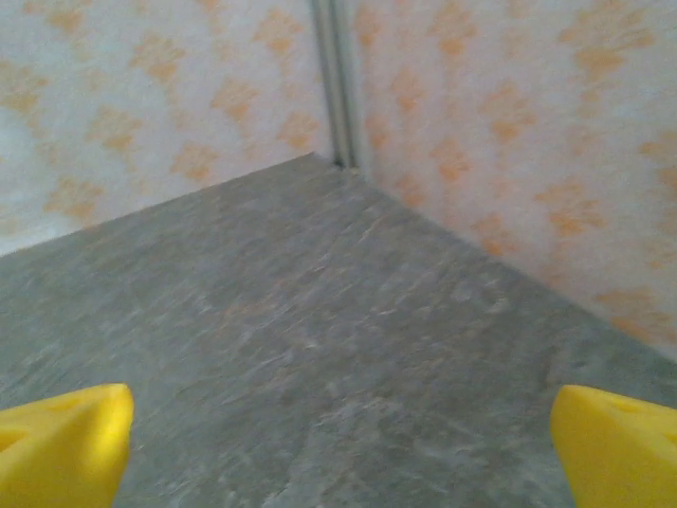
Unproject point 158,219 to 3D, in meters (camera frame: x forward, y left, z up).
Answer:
(0.484, 0.217, 0.036)

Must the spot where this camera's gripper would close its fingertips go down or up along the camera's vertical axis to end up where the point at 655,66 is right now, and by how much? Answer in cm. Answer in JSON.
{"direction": "up", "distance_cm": 14.1}

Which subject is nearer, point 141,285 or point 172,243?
point 141,285

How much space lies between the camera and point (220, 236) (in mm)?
430

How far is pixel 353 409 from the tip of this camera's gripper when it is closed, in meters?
0.157

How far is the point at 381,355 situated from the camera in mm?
271

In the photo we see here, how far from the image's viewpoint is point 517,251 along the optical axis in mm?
387

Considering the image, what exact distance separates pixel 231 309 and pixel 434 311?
15.8 centimetres

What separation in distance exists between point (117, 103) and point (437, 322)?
1.372ft

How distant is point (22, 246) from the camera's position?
0.468 m

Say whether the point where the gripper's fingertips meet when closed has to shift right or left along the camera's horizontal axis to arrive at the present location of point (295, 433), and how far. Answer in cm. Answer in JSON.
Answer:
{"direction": "left", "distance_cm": 2.7}

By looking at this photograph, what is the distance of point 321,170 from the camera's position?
1.769 ft

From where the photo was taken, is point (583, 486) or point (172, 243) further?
point (172, 243)

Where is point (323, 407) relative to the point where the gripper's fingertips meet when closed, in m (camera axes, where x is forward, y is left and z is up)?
(0.150, 0.012, -0.058)

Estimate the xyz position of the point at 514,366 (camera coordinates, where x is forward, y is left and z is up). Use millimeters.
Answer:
(249, -104, -70)

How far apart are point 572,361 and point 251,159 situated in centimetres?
44.9

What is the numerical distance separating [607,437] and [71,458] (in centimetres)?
9.8

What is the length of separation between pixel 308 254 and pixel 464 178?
179 millimetres

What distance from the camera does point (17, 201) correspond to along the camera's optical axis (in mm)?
450

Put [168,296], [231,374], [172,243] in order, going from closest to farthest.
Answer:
[231,374] < [168,296] < [172,243]

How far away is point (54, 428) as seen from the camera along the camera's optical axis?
0.231 ft

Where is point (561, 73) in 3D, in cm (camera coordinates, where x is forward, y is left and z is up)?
(28.7, -15.3, 12.4)

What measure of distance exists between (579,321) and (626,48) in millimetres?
170

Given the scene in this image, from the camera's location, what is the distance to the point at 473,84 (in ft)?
1.190

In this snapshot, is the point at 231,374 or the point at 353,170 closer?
the point at 231,374

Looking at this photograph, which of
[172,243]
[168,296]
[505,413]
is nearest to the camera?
[505,413]

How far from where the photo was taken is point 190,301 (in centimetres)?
34.4
